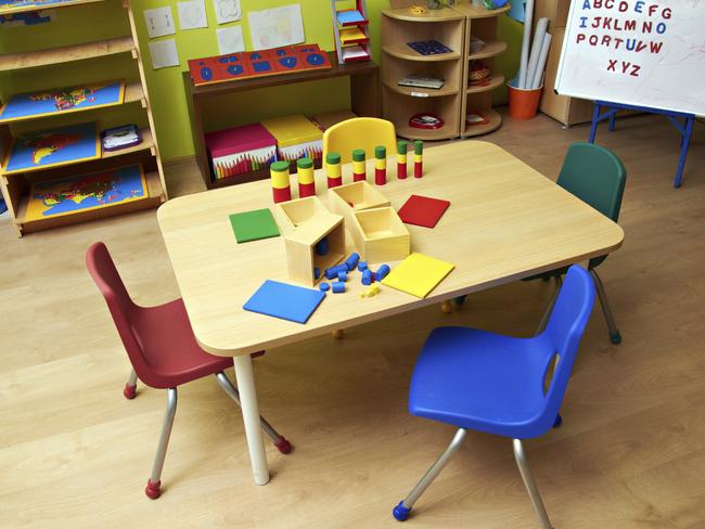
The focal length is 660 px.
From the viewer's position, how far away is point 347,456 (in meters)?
2.17

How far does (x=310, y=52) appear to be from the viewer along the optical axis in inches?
153

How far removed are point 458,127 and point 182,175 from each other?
5.90 feet

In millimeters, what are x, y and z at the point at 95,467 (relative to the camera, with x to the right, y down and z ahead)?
(-843, 668, 2170)

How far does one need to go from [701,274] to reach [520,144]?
5.27 ft

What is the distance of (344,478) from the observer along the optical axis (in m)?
2.10

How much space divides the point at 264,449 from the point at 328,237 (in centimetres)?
68

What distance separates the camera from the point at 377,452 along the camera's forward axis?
7.16ft

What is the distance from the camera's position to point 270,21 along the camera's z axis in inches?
156

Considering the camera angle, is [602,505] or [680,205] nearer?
[602,505]

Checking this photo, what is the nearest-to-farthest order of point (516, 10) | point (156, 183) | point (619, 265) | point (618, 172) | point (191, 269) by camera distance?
point (191, 269), point (618, 172), point (619, 265), point (156, 183), point (516, 10)

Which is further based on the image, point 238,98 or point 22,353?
point 238,98

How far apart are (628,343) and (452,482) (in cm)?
101

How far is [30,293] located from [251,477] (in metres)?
1.58

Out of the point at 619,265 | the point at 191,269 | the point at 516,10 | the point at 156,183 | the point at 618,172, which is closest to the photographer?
the point at 191,269

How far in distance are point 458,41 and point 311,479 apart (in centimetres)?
294

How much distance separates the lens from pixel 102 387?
2.48 meters

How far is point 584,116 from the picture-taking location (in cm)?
454

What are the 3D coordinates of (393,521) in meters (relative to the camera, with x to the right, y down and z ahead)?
(0.12, 0.77, 1.97)

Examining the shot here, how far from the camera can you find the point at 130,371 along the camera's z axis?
2.53 metres

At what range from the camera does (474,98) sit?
15.2 feet

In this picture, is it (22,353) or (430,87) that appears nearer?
(22,353)

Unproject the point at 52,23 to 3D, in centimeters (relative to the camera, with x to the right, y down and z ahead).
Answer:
(-162, -130, 356)
